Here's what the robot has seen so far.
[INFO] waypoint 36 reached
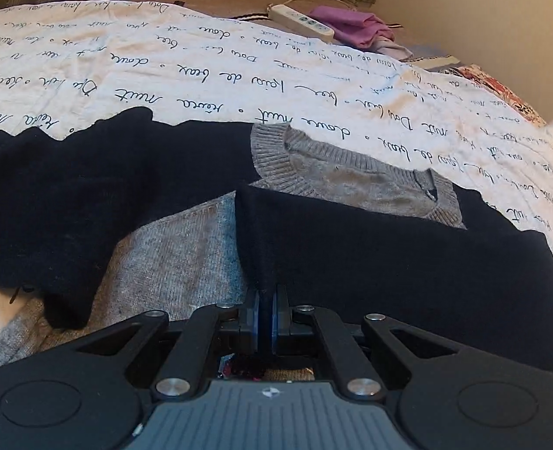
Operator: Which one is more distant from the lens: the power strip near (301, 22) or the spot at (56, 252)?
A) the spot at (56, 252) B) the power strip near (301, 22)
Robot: B)
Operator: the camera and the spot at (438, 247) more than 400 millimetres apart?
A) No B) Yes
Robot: A)
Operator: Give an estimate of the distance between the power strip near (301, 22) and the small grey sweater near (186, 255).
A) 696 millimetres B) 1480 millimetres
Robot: A)
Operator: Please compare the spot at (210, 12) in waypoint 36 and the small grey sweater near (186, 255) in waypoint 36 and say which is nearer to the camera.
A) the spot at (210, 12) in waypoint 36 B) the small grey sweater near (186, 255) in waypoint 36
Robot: B)
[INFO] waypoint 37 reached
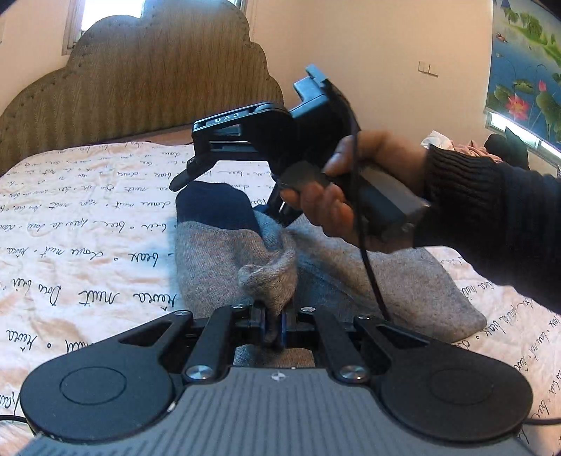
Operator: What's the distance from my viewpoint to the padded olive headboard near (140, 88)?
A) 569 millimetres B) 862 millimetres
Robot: B)
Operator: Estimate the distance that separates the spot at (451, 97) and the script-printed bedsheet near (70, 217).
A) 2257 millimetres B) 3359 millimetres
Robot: A)
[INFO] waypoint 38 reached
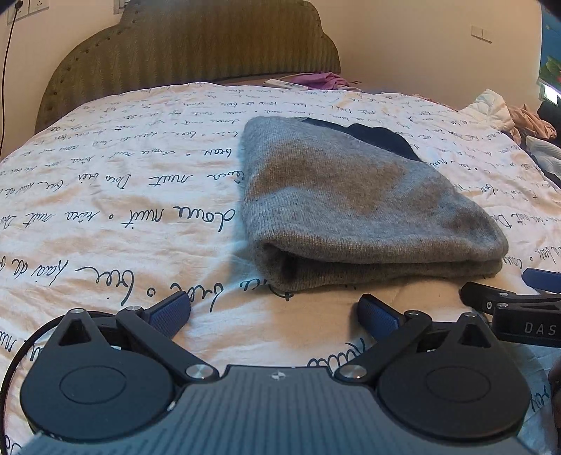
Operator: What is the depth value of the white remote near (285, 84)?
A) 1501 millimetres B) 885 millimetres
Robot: B)
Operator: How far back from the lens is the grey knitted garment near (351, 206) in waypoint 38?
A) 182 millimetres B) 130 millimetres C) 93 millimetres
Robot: A)
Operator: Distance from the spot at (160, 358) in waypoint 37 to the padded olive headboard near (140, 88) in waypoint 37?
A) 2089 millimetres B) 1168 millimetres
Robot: B)
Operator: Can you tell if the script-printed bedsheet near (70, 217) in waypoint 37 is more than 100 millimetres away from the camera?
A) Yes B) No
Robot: A)
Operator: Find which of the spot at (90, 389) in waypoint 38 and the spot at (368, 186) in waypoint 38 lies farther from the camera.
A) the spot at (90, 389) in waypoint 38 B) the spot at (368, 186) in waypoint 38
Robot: B)
